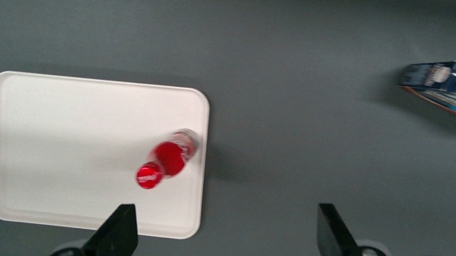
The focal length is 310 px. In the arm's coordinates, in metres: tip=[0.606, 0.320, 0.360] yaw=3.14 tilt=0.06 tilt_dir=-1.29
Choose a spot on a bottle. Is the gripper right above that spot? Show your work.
Bottle: pixel (168, 159)
Going straight down, the gripper lands at: (242, 119)
Gap right in the image ~ -0.095 m
Gap up in the image ~ -0.034 m
Image right, in the arm's axes = (cos(yaw), sin(yaw)) = (cos(3.14), sin(3.14)) = (-1.000, 0.002)
Image up, in the arm's axes = (-sin(yaw), cos(yaw)) = (-0.002, -1.000)
Move = gap right * image right + gap up * image up = -0.095 * (-1.000, 0.002) + (-0.034) * (-0.002, -1.000) = (0.095, 0.034) m
Goal = tip + move = (0.606, 0.320) + (0.095, 0.034) = (0.701, 0.354) m
Length of the move = sqrt(0.095**2 + 0.034**2) = 0.101 m
Lined up (within 0.02 m)? 0.101 >= 0.02, so no
